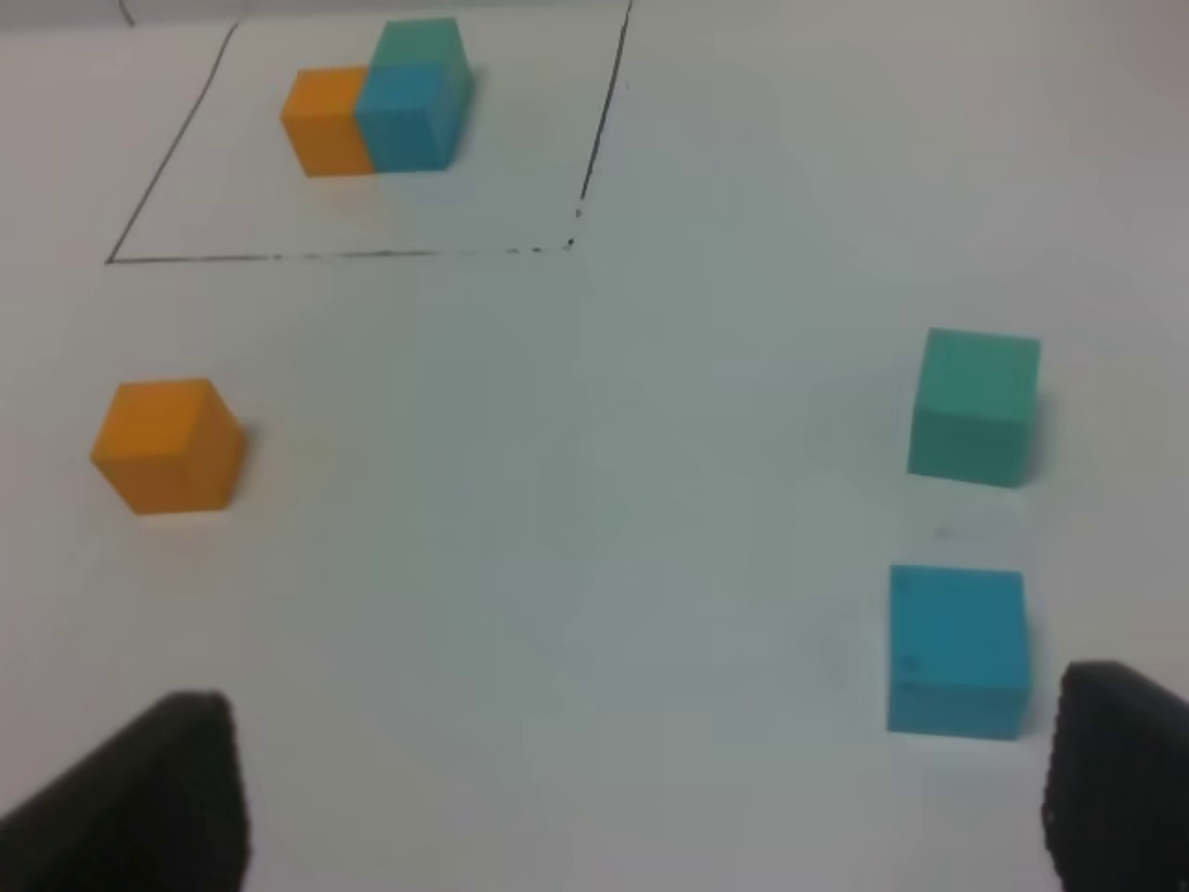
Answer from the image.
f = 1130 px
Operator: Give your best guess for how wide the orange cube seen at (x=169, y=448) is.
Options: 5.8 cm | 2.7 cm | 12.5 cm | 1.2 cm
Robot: 5.8 cm
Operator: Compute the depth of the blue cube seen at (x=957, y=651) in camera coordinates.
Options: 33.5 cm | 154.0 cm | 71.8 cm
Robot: 33.5 cm
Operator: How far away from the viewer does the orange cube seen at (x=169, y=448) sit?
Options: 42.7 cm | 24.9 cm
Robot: 42.7 cm
